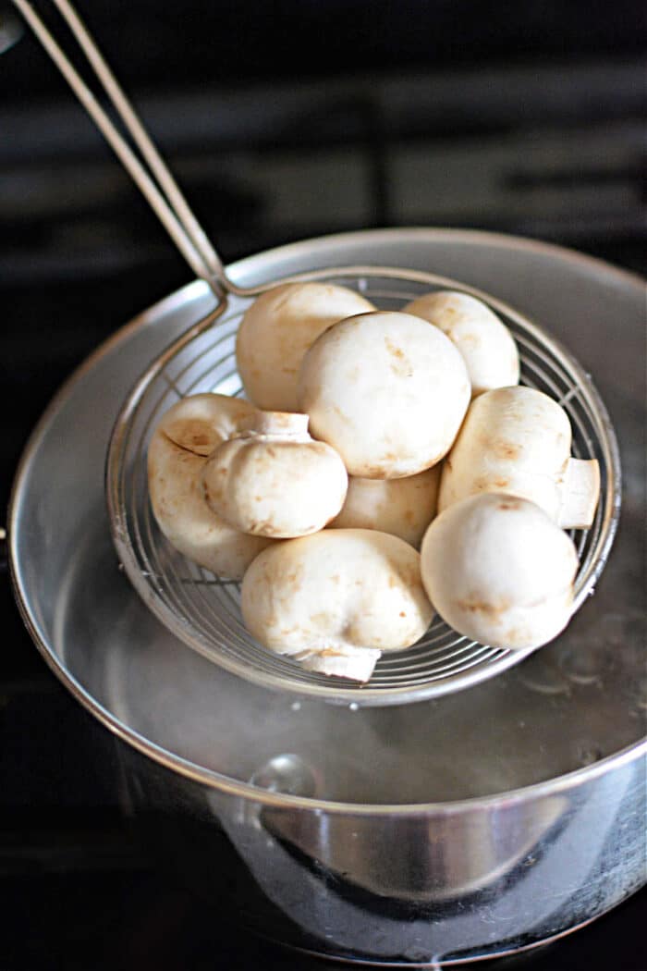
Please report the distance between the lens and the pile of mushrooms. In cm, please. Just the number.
39.8

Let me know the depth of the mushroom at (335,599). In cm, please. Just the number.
36.6

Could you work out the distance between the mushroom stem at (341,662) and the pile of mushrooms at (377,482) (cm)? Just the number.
5.1

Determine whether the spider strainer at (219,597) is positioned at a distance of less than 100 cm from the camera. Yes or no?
Yes.

